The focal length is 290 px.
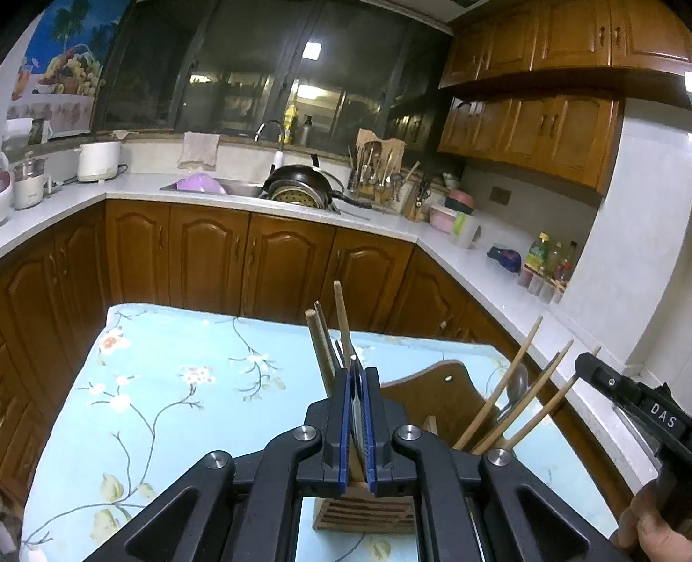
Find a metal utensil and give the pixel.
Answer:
(354, 358)

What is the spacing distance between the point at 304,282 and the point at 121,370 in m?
0.88

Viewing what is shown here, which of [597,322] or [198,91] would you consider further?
[198,91]

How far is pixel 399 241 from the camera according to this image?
1.17 meters

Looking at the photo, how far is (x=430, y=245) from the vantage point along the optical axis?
45.17 inches

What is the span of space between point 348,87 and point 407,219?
0.92 metres

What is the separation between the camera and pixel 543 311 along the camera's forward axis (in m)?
0.85

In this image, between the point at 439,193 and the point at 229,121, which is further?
the point at 439,193

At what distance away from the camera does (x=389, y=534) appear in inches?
7.84

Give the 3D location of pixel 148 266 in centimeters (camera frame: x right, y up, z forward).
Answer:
(-81.2, 7.5, 99.3)

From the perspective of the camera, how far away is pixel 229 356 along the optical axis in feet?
1.31

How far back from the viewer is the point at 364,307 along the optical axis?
125.5 centimetres

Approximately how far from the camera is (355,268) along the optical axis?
1.18 metres

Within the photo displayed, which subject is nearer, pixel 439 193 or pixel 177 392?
pixel 177 392

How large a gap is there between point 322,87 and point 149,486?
189.8 centimetres

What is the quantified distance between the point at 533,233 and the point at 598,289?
640mm

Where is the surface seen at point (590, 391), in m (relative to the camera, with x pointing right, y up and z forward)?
(0.539, -0.231, 0.432)

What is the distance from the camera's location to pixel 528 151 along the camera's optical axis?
3.127ft
